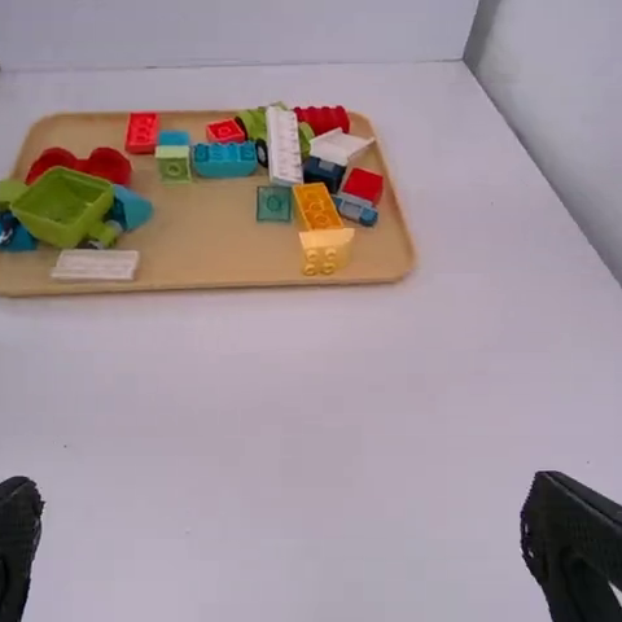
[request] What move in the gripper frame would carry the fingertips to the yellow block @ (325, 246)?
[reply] 3.4 centimeters right, 6.0 centimeters down, 33.8 centimeters forward
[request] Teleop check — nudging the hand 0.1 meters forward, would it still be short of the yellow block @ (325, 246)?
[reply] yes
